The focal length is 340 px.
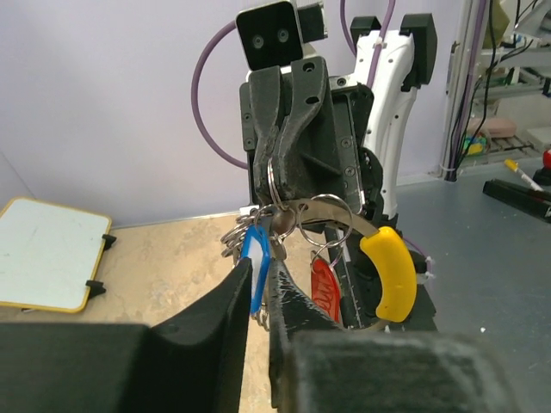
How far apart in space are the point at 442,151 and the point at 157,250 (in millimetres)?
711

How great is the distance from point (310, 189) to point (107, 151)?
29.79 inches

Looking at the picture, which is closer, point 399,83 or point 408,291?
point 408,291

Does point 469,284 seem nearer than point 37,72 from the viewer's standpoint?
Yes

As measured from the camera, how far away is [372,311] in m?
0.566

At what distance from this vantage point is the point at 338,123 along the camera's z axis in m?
0.219

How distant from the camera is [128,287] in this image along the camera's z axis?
68.2 centimetres

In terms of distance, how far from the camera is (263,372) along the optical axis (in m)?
0.510

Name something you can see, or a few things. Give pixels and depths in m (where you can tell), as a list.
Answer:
- blue key (252, 251): 0.142 m
- red key (325, 288)
- keyring (389, 274)

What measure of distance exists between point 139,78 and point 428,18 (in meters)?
0.557

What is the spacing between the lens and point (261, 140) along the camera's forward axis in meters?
0.161

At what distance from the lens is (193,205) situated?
880 millimetres

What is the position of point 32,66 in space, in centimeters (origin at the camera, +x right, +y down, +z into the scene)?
(-49.9, -28.7, 66.6)

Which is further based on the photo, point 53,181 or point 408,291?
point 53,181

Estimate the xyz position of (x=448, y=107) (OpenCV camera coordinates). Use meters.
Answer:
(0.372, -0.224, 0.734)

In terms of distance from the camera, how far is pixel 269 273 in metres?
0.123

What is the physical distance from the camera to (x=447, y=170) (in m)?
0.804

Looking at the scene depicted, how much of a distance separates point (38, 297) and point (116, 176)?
330mm
